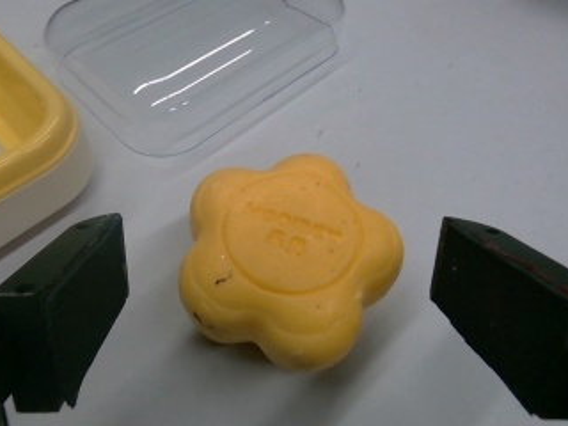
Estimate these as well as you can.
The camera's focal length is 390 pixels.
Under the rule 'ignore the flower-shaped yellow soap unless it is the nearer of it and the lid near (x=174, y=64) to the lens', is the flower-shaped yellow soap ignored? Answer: no
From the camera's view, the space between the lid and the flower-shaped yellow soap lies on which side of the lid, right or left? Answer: right
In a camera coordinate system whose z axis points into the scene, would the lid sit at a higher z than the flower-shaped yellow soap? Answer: yes
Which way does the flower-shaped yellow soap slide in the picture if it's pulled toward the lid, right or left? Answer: left
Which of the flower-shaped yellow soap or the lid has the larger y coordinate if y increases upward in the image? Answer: the lid
